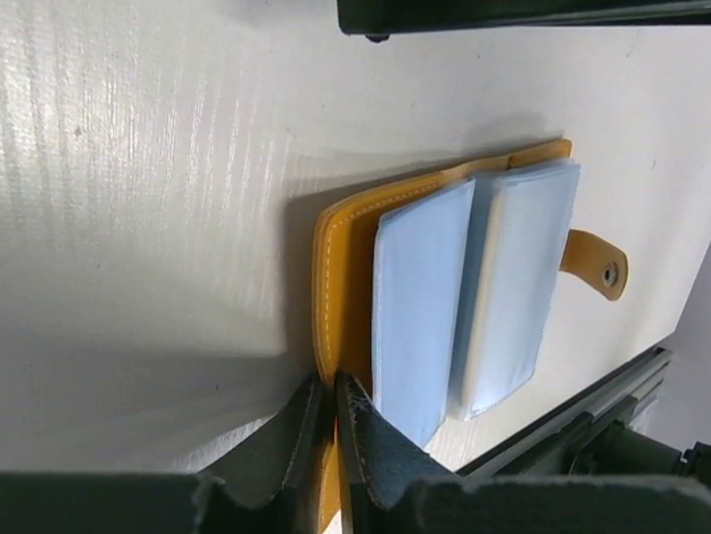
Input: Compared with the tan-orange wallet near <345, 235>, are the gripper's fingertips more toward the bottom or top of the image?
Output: Bottom.
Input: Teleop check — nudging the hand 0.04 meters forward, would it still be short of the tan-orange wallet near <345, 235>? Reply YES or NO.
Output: NO.
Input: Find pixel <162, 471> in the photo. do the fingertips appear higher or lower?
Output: Higher.
